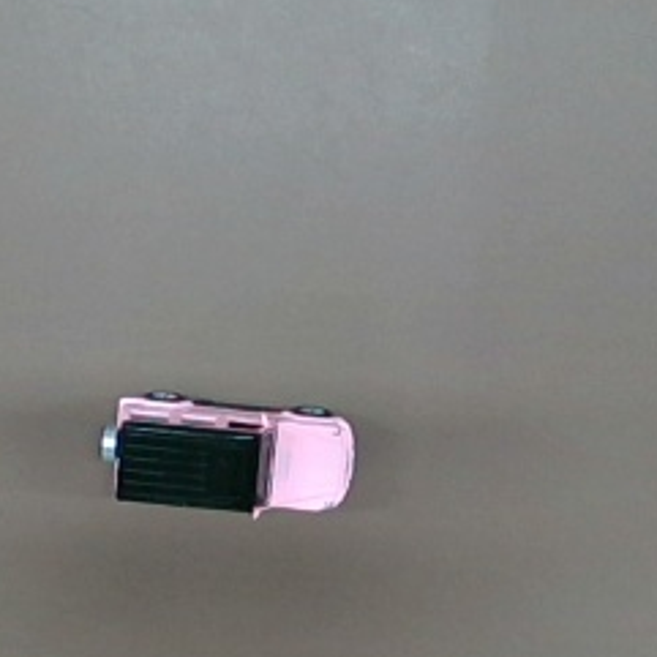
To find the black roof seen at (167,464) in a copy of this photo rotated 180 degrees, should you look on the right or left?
right

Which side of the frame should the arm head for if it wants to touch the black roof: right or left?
left

